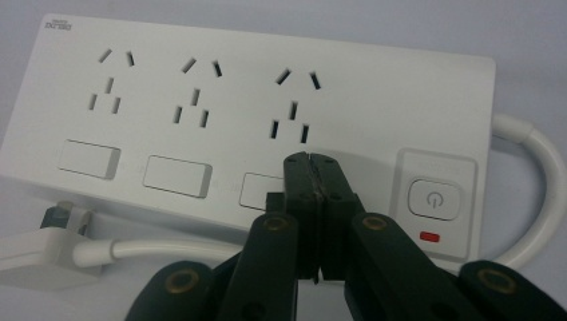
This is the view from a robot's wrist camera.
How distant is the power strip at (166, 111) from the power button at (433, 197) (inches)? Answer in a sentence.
The distance of the power button at (433, 197) from the power strip at (166, 111) is about 5 in.
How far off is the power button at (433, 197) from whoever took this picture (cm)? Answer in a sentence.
The estimated depth of the power button at (433, 197) from the camera is 11 cm.
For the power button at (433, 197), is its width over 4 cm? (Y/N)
N
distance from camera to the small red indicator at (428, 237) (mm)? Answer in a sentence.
The z-distance from the camera to the small red indicator at (428, 237) is 105 mm.
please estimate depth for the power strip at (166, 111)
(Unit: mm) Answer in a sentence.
The power strip at (166, 111) lies at roughly 129 mm from the camera.
